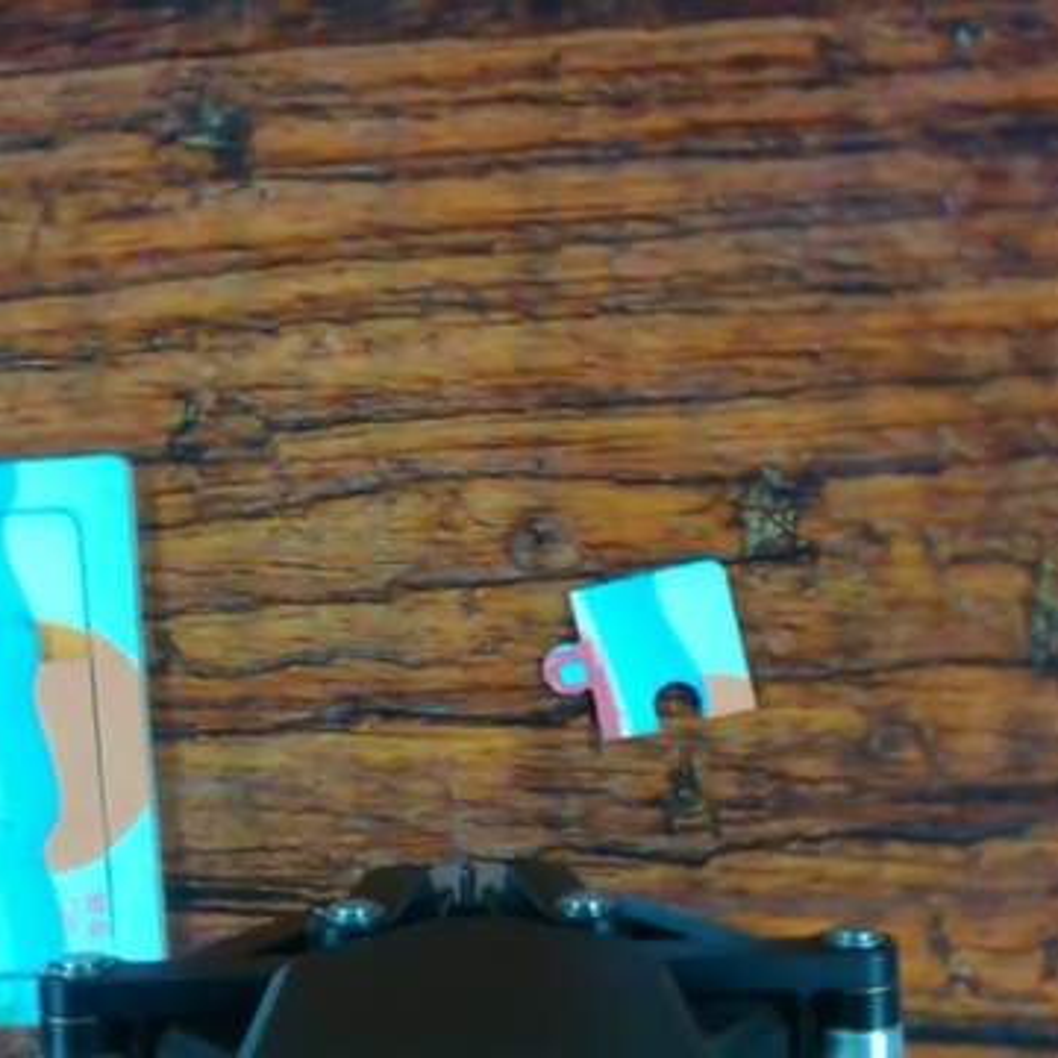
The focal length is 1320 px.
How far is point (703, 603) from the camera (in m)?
0.343
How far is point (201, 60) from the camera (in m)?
0.349
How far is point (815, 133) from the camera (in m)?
0.341
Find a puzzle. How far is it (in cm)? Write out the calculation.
Position in the image: (659, 633)
Endpoints: (545, 677), (739, 632)
Size in the image = √((739 - 545)² + (677 - 632)²) = 199 px
Real size ≈ 5.2 cm
Depth = focal length · real size / size in the image = 1320 · 5.2 / 199 = 34.5 cm
